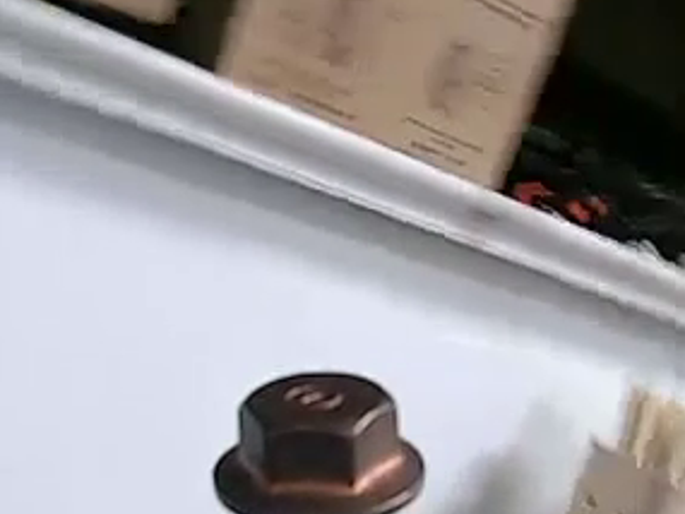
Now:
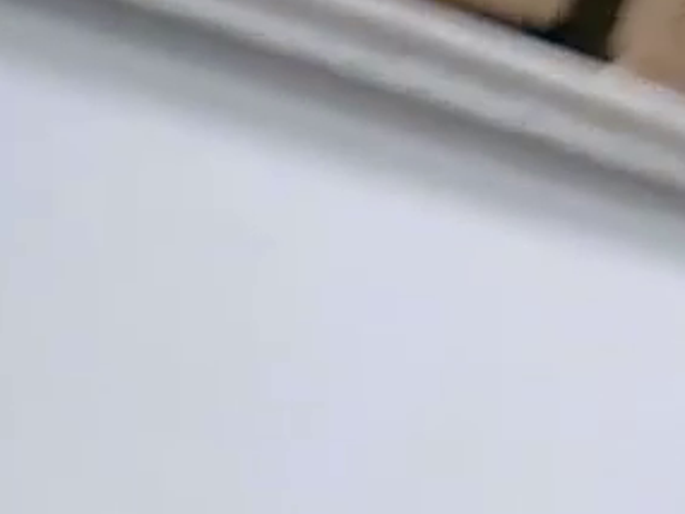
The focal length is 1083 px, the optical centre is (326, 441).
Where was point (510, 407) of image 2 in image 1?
[142, 407]
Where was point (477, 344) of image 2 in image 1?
[102, 344]
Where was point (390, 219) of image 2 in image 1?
out of view
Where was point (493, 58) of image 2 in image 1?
[96, 50]
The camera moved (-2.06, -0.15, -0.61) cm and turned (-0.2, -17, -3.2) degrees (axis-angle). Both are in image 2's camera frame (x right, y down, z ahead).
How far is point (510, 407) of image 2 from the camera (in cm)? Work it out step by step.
Same point in image 1: (142, 407)
Lens distortion: small
With the camera's turn undone = (142, 407) rotated by (0.2, 17, 3.2) degrees = (468, 402)
Disparity in x = 468 - 510 = -42 px
Pixels from centre = 468 - 326 = 142 px
Depth = (focal length * move right - pixels from centre * move ahead) / disparity = (1083 * (-2.06) - 142 * (-0.61)) / (-42) = (-2230.98 - (-86.62)) / (-42) = -2144.36 / (-42) = 51.1 cm
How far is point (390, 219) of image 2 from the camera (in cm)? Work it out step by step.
Same point in image 1: out of view, so can't triangulate
Depth ~ 46.2 cm
